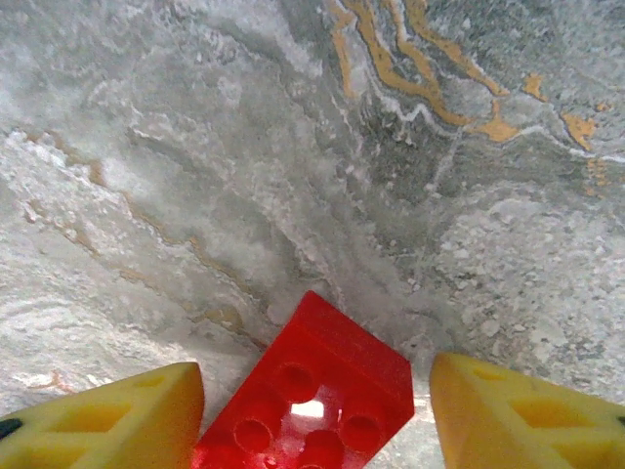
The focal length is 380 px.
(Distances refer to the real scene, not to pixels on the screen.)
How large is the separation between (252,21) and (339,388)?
82mm

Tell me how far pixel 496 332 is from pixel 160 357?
0.089m

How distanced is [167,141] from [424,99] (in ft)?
0.202

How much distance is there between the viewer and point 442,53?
78 millimetres

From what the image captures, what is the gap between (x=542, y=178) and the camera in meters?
0.080

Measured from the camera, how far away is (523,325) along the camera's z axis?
0.087 meters

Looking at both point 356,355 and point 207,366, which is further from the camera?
point 207,366

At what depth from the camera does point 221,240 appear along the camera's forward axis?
97 millimetres

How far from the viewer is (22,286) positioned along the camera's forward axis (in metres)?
0.113

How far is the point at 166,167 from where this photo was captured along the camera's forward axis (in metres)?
0.096

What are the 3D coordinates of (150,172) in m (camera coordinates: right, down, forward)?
(-0.041, -0.016, 0.097)

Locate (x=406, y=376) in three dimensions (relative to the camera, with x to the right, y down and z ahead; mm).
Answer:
(21, 33, 87)

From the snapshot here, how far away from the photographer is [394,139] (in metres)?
0.084

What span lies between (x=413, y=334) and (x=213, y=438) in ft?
0.178

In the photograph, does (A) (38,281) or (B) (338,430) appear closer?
(B) (338,430)

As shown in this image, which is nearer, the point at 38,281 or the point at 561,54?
the point at 561,54

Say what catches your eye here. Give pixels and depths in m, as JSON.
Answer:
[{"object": "red lego", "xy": [322, 375], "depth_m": 0.079}]

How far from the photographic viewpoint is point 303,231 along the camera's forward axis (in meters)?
0.092
